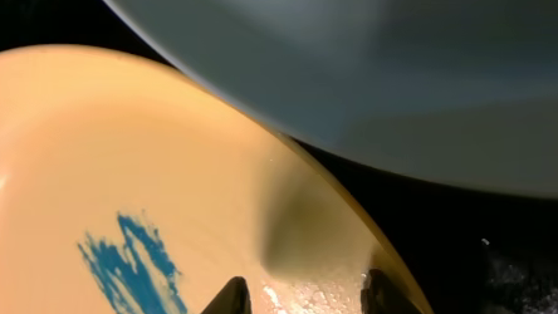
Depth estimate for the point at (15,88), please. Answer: 12.1 cm
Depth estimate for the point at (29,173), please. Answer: 13.7 cm
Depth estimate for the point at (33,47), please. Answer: 11.1 cm
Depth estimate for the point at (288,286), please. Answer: 11.0 cm
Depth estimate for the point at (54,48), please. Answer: 10.8 cm
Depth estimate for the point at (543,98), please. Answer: 7.0 cm
